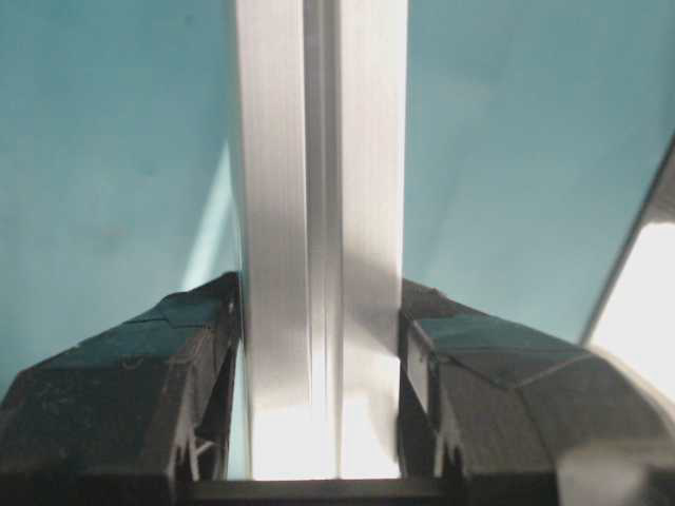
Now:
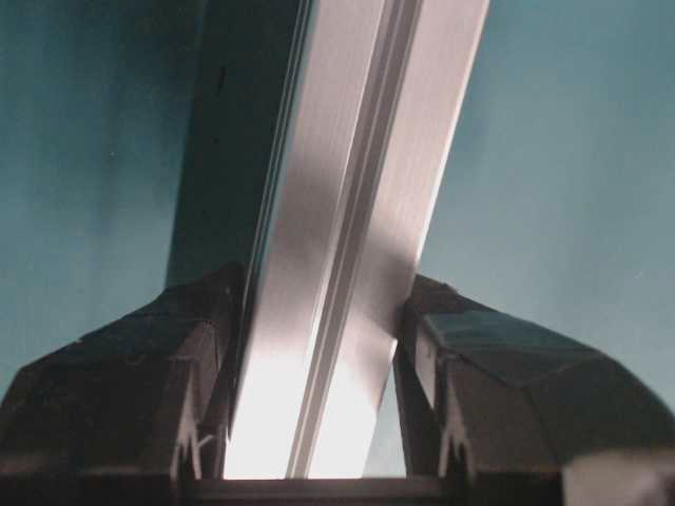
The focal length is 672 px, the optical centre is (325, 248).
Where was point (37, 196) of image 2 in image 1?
[103, 98]
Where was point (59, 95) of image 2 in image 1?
[118, 57]
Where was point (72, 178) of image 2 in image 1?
[118, 92]
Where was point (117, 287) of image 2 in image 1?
[131, 141]
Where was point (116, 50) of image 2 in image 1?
[142, 41]
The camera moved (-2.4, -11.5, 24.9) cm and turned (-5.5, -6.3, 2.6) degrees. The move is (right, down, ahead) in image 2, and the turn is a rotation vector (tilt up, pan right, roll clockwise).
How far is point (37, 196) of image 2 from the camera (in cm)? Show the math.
Same point in image 1: (103, 98)
Lens distortion: small
Corrected for the turn = (103, 98) rotated by (5.5, 6.3, -2.6) degrees = (170, 43)
Shift in y = 43 - 196 = -153 px
Pixels from centre = 43 - 248 = -205 px
Depth = (focal length × move down - pixels from centre × move ahead) / shift = (672 × (-11.5) - (-205) × 24.9) / (-153) = (-7728 - (-5104.5)) / (-153) = -2623.5 / (-153) = 17.1 cm
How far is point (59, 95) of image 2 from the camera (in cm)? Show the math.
Same point in image 1: (118, 57)
Lens distortion: small
Corrected for the turn = (118, 57) rotated by (5.5, 6.3, -2.6) degrees = (182, 0)
Shift in x = 182 - 59 = 123 px
Pixels from centre = 182 - 325 = -143 px
Depth = (focal length × move right - pixels from centre × move ahead) / shift = (672 × (-2.4) - (-143) × 24.9) / 123 = (-1612.8 - (-3560.7)) / 123 = 1947.9 / 123 = 15.8 cm
